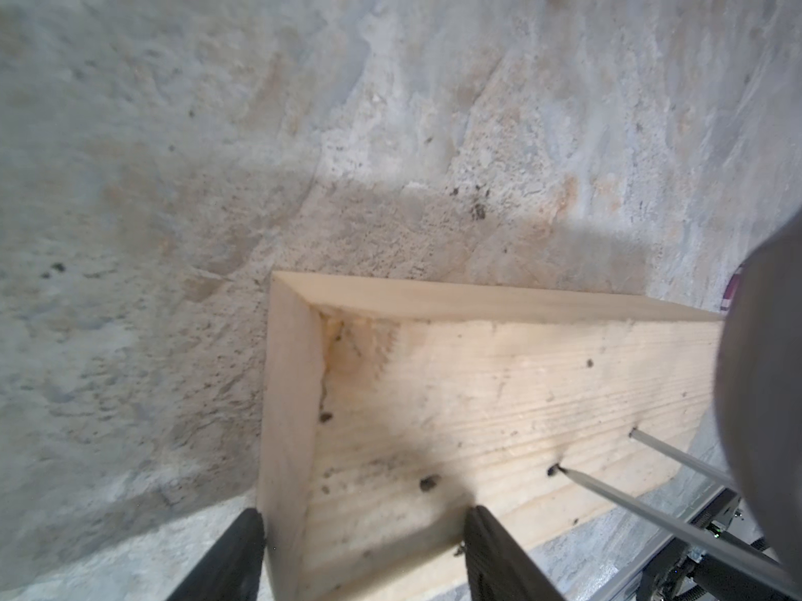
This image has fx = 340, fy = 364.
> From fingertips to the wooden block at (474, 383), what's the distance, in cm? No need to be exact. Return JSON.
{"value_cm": 5}
